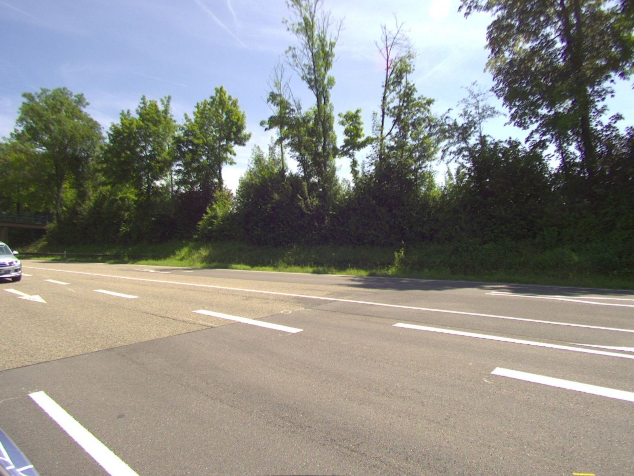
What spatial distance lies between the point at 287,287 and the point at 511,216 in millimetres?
11259

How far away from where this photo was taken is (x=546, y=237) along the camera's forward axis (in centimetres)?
1704

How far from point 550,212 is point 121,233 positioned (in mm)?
38746

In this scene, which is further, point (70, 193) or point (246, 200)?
point (70, 193)

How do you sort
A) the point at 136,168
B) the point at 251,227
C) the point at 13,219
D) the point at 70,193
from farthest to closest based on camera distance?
the point at 13,219 → the point at 70,193 → the point at 136,168 → the point at 251,227

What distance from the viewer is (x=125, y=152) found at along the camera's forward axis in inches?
1413

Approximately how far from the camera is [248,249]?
27602 millimetres

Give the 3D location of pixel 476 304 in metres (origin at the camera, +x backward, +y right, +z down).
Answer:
(-8.67, 3.45, 1.41)

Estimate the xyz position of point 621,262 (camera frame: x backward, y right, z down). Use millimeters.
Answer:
(-14524, 10931, 853)

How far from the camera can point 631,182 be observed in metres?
15.6

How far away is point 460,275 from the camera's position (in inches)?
693

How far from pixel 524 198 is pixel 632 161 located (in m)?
4.06

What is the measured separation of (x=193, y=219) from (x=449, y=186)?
22.3 meters

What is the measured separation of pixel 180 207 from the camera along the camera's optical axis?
35254 mm

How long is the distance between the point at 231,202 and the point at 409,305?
99.3 ft

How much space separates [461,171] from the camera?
22.6 m

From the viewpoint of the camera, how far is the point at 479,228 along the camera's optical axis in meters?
19.0

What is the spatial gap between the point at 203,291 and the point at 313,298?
382 cm

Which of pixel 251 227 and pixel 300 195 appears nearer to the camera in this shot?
pixel 300 195

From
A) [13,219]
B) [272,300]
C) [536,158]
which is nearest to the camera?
[272,300]

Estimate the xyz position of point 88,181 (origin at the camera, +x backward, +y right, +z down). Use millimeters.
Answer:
(-51473, -30316, -7194)

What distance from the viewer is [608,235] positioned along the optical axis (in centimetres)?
1581

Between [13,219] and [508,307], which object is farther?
[13,219]
